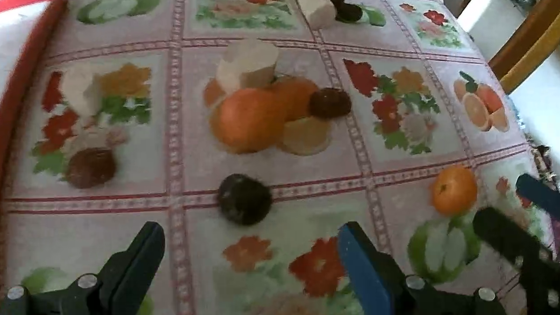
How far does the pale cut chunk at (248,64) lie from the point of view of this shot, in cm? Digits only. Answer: 15.8
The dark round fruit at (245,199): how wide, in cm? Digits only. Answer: 2.8
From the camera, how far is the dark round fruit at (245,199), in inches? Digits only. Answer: 5.2
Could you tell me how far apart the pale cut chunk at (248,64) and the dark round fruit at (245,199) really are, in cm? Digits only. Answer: 8.0
